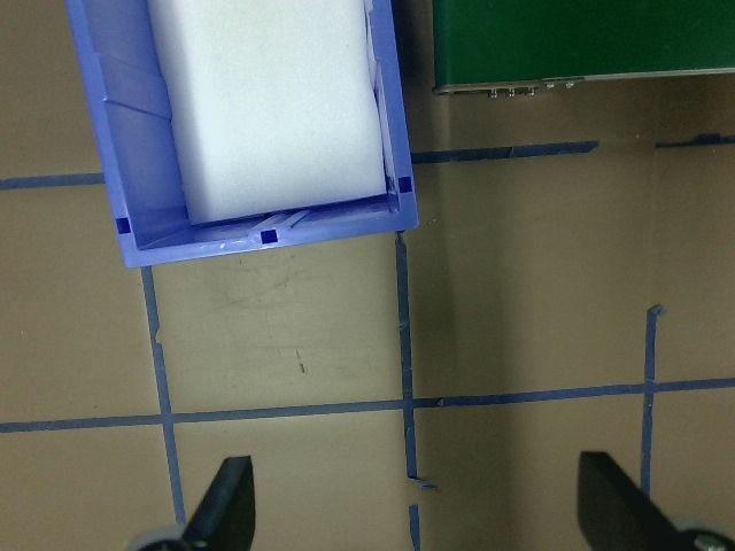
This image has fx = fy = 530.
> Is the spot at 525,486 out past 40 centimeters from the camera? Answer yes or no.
Yes.
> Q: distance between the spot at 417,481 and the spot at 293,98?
40.3 centimeters.
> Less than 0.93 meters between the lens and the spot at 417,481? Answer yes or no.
Yes.
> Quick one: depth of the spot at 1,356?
54.3 centimeters.
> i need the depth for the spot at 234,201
46.3 centimeters.
